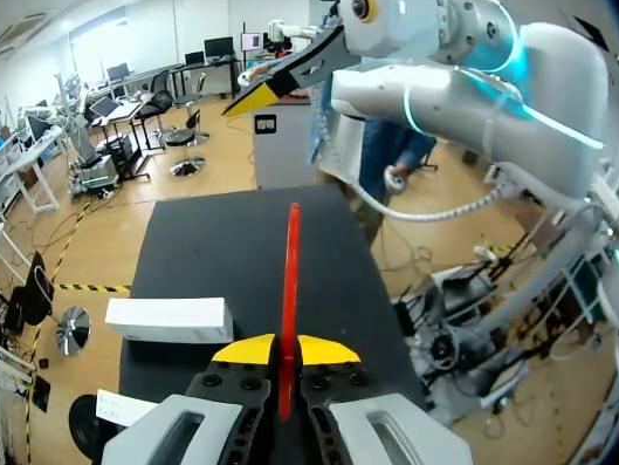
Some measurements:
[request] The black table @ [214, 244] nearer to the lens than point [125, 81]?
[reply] yes
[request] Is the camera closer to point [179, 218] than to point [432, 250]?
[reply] yes
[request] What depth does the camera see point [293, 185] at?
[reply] 2.09 m
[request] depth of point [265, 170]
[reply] 1.94 m
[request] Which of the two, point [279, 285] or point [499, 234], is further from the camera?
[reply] point [499, 234]
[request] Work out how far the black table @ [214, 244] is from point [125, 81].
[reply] 5.05 m
